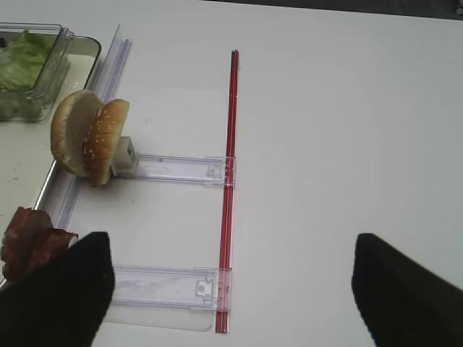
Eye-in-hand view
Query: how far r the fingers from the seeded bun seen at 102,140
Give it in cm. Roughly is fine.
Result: 25 centimetres away.
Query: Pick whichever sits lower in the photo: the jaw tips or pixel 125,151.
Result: The jaw tips are lower in the photo.
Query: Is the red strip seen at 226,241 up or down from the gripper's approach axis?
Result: It's down.
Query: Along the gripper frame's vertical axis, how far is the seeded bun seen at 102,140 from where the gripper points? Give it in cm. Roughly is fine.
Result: Shift 3 centimetres down.
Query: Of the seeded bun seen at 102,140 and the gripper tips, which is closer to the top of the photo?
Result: The seeded bun seen at 102,140 is nearer the top of the photo than the gripper tips.
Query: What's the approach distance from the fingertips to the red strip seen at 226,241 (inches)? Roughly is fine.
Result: Estimated 8 inches.
